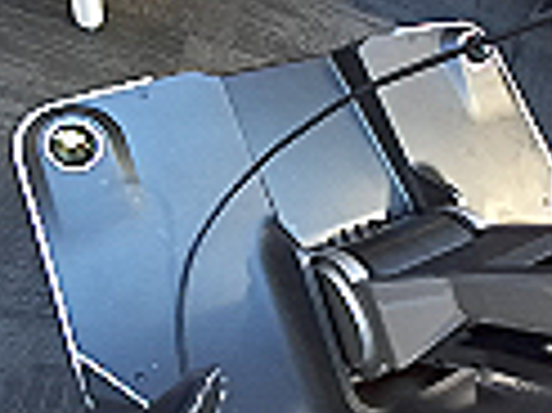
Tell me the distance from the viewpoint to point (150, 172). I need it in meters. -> I'd say 0.413 meters.
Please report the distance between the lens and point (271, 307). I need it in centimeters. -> It's 42.0 centimeters away.
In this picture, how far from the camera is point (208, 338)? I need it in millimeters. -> The depth is 394 millimeters.
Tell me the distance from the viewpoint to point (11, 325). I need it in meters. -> It's about 0.589 meters away.
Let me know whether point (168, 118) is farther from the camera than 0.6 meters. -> Nope
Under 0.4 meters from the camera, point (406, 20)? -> Nope
